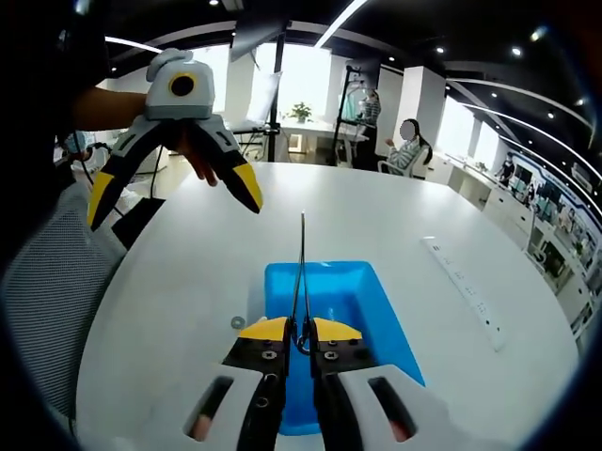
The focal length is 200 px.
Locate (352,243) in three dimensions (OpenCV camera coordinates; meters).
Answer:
(0.088, 0.024, 0.342)

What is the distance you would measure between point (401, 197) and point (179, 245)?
0.599 meters

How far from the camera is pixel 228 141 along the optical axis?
0.181 m

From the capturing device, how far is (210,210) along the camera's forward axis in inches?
14.88

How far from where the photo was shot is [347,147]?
2.084 metres

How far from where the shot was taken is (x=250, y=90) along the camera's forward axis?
3142 mm

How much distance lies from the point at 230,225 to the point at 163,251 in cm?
13.3

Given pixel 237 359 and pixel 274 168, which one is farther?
pixel 274 168

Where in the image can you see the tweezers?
(301, 268)

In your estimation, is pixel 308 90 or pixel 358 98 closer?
pixel 358 98

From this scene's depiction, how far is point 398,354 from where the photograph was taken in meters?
0.139

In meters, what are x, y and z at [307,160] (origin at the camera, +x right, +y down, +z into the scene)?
(0.074, -1.094, 2.982)

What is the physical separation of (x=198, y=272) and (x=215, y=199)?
0.732 feet

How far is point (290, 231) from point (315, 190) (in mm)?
204

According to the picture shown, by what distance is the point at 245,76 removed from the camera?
294.9 cm

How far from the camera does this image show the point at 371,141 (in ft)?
6.993

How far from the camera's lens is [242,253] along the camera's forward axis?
0.290 metres

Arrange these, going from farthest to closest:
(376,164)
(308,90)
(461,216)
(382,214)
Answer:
(308,90) → (376,164) → (461,216) → (382,214)
